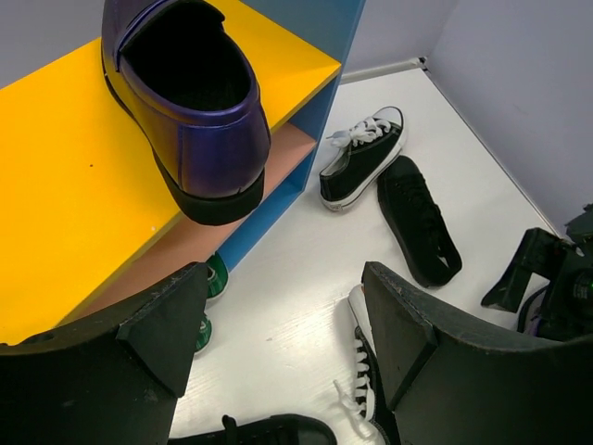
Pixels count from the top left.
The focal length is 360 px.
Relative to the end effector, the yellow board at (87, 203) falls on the left.
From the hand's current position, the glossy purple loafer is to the left.
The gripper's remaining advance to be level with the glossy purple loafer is 0.207 metres.
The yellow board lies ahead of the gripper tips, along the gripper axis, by 0.110 metres.
